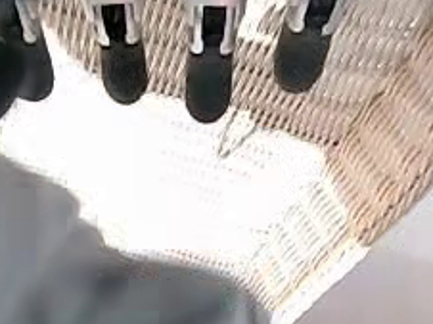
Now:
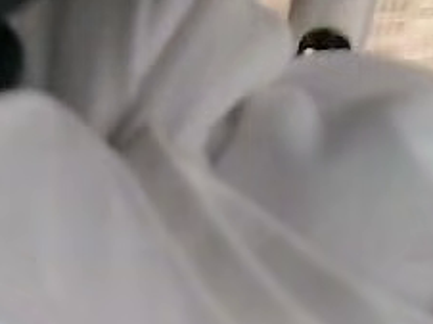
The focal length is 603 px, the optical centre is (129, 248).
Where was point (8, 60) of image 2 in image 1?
on the gripper
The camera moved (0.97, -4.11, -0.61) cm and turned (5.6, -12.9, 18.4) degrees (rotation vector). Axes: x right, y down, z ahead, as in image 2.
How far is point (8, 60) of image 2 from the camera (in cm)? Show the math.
In image 1: it moves with the camera, so can't triangulate
Estimated depth ≈ 7.3 cm
